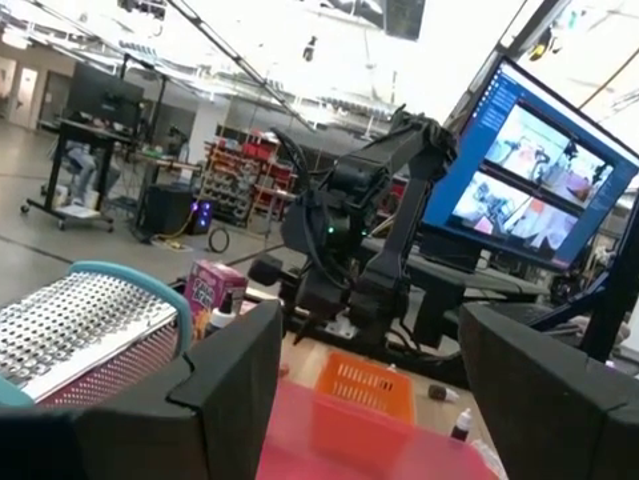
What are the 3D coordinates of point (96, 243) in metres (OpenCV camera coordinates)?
(-1.510, 0.023, 2.954)

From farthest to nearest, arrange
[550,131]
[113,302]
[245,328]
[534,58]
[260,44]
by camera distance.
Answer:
[260,44] → [534,58] → [550,131] → [113,302] → [245,328]

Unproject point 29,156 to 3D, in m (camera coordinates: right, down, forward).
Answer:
(-2.946, -0.846, 4.448)

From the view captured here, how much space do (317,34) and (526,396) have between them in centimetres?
455.2

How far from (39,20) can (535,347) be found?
18.334 feet

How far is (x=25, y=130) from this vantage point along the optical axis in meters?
4.69

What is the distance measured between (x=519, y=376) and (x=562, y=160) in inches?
41.66

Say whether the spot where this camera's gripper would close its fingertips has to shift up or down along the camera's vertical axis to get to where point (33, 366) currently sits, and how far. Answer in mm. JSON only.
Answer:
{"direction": "down", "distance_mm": 62}

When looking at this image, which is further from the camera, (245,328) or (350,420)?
(350,420)

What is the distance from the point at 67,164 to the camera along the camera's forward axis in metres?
3.47

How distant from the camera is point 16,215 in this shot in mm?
3041

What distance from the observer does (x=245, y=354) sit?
0.252 feet

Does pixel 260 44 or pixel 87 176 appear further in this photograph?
pixel 260 44

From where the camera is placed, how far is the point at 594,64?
3.12 m

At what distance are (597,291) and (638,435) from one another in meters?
0.76

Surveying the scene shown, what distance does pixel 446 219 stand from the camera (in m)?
0.96

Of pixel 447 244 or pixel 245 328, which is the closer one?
pixel 245 328

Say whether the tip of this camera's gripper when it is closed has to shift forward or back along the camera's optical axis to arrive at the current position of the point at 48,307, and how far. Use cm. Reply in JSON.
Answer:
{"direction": "forward", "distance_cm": 20.2}

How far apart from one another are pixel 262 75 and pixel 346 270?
4.18 m

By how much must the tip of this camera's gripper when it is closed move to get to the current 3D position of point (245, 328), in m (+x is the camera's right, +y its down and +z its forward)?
(-0.028, -0.002, -0.021)

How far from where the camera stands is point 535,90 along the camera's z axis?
34.44 inches

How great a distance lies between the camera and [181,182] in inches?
160.89

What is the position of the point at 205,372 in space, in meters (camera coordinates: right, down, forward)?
(-0.018, 0.021, 0.069)

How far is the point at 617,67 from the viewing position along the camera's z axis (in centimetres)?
307.8

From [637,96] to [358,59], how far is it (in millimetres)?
2369

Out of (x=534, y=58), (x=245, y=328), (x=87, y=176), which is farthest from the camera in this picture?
(x=87, y=176)

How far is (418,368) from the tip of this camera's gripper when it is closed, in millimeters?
612
